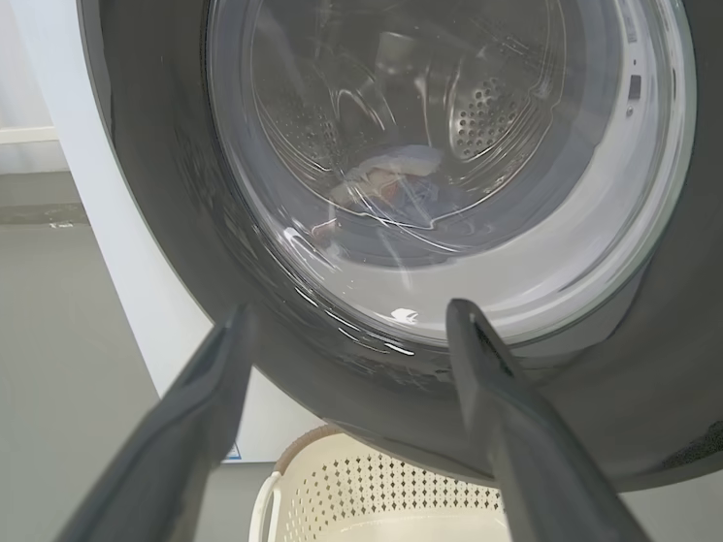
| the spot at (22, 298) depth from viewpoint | 91.7 centimeters |
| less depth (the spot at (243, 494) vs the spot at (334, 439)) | the spot at (334, 439) |
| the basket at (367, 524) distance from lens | 54.1 centimeters |
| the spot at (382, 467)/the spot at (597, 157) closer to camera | the spot at (597, 157) |
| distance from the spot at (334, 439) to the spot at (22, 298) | 76.8 centimeters |
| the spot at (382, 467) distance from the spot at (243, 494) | 18.5 centimeters |
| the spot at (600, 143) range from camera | 38.2 centimeters |
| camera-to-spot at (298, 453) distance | 48.2 centimeters |
